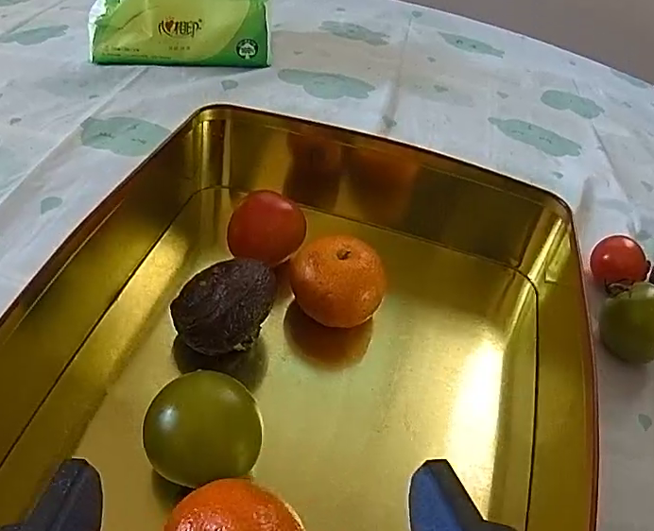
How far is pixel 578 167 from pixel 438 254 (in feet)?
0.56

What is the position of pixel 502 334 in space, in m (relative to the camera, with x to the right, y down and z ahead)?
(0.077, 0.029, 0.246)

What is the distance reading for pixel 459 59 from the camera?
49.7cm

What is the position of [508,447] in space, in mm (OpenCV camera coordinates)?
(70, 66, 204)

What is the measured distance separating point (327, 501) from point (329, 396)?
0.04 meters

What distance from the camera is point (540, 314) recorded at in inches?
9.87

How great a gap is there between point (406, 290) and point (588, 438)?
11.8 cm

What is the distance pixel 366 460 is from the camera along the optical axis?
0.19m

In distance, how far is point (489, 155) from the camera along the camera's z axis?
1.200 feet

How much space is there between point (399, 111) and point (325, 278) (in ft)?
0.70

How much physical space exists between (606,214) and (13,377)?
0.33 metres

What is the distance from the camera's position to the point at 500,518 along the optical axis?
0.18 metres

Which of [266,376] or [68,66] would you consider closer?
[266,376]

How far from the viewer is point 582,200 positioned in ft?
1.12

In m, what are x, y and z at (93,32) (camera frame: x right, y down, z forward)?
(-0.169, -0.178, 0.385)

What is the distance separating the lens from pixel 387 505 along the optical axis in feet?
0.59

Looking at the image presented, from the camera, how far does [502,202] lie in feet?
0.84

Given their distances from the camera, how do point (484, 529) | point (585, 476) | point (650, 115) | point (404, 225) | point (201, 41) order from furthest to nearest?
point (650, 115) → point (201, 41) → point (404, 225) → point (585, 476) → point (484, 529)

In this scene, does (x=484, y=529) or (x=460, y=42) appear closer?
(x=484, y=529)

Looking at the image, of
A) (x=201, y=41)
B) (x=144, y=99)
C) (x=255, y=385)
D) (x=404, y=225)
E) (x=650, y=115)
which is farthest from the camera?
(x=650, y=115)

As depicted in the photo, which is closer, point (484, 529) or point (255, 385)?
point (484, 529)

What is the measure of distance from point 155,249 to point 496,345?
0.509 feet

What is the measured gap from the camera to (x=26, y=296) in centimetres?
16.0
